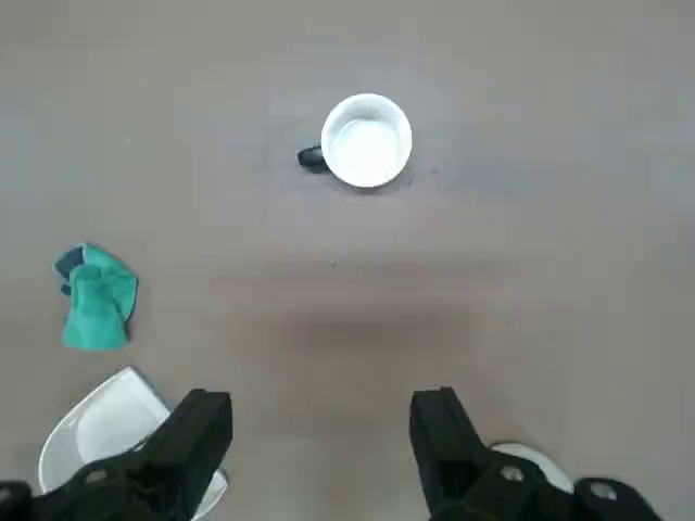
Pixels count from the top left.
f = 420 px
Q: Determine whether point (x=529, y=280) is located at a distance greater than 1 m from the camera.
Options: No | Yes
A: No
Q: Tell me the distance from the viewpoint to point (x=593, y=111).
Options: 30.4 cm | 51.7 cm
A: 51.7 cm
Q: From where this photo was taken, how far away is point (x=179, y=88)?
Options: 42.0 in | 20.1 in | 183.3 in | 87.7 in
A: 20.1 in
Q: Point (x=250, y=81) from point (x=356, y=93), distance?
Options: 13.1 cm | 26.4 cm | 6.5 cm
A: 13.1 cm
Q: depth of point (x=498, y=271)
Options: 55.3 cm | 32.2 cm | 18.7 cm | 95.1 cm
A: 55.3 cm
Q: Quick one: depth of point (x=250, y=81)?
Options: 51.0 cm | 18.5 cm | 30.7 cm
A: 51.0 cm
